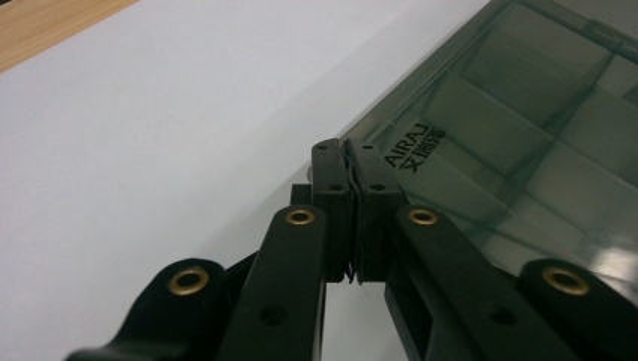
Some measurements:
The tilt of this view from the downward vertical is 27 degrees.
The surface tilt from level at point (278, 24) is 0 degrees.
